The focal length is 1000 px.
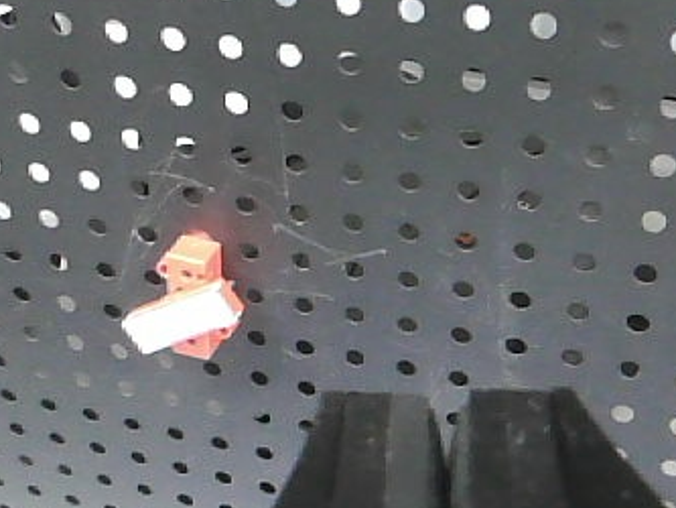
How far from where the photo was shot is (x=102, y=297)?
0.329 metres

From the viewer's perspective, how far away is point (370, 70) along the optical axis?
0.823 ft

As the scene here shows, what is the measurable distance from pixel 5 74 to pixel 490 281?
0.148 m

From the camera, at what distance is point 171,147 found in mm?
286

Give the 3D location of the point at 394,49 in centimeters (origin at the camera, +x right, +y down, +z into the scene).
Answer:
(1.4, -5.0, 24.6)

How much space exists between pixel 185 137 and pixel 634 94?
0.405 feet

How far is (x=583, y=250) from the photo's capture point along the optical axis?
10.08 inches

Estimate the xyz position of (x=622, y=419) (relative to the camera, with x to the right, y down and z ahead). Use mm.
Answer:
(80, 47, 280)

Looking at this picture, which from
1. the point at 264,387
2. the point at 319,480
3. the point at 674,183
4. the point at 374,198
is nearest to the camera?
the point at 319,480

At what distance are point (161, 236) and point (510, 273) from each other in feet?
0.345

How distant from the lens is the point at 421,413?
104 millimetres

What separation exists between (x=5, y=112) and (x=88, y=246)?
4.7cm

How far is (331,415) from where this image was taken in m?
0.105

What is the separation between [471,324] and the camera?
282mm

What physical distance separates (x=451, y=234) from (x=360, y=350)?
53 millimetres

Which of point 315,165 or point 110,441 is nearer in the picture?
point 315,165

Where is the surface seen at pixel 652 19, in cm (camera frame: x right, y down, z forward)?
(7.1, -5.3, 21.9)

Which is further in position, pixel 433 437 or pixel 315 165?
pixel 315 165

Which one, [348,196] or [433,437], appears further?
[348,196]

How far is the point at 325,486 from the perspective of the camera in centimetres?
9.3

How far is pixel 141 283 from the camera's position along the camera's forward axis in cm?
31.9

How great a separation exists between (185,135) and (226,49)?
0.031 m

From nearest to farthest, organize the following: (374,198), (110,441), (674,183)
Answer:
1. (674,183)
2. (374,198)
3. (110,441)
